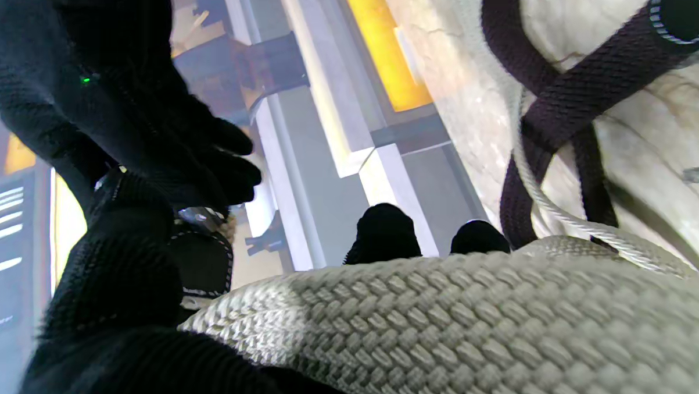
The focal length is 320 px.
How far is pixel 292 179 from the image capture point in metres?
0.484

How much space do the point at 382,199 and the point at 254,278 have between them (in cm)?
21.5

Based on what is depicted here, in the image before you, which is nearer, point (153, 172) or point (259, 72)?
point (153, 172)

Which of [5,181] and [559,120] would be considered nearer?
[559,120]

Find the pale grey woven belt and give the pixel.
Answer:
(446, 323)

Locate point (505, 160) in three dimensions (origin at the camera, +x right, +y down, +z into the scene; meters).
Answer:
(0.172, -0.039, 0.362)

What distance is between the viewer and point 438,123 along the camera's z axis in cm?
52.0

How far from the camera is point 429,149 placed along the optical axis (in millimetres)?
503

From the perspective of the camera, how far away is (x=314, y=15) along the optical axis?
1.913 ft

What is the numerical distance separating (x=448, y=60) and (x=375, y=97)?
14.4 centimetres

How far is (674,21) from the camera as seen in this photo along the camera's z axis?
0.454ft

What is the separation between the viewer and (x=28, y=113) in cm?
11.5

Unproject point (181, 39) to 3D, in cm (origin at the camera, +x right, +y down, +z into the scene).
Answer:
(-30.9, -28.9, 58.0)

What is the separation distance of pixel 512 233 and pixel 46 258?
0.641 m

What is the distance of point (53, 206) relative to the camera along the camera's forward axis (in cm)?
48.7

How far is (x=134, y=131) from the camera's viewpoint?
106mm

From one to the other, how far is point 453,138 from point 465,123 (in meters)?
0.062

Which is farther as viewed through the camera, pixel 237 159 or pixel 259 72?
pixel 259 72
